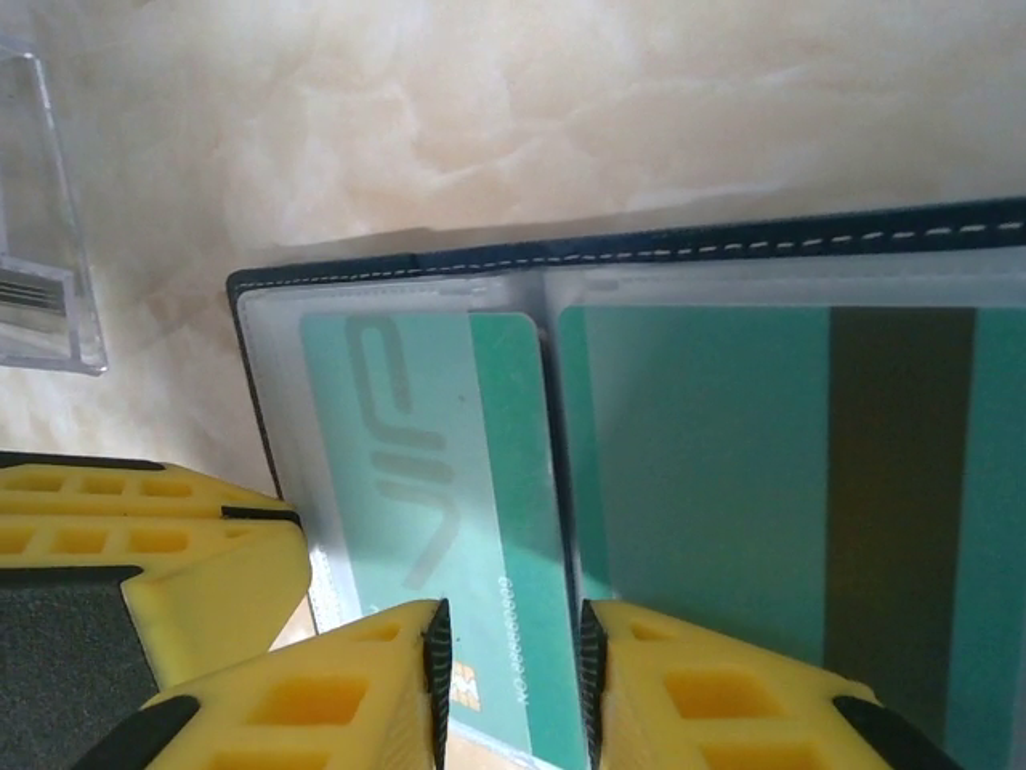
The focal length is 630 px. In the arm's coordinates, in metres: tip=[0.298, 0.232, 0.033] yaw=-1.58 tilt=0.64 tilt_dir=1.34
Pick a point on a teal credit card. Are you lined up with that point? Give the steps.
Teal credit card: pixel (433, 416)
Where the gripper would land if lowered straight down: (569, 582)
Gap right in the picture: about -0.029 m
Gap up in the picture: about 0.023 m
Picture right, in the arm's axes = (cos(yaw), sin(yaw)) = (cos(-1.58), sin(-1.58)) = (-0.009, -1.000)
Picture up, in the arm's axes = (-sin(yaw), cos(yaw)) = (1.000, -0.009)
Move = gap right * picture right + gap up * picture up = -0.029 * (-0.009, -1.000) + 0.023 * (1.000, -0.009) = (0.023, 0.029) m
Target = tip + move = (0.298, 0.232) + (0.023, 0.029) = (0.321, 0.261) m
Distance to move = sqrt(0.023^2 + 0.029^2) = 0.037 m
Lined up (within 0.02 m)? 0.037 >= 0.02, so no
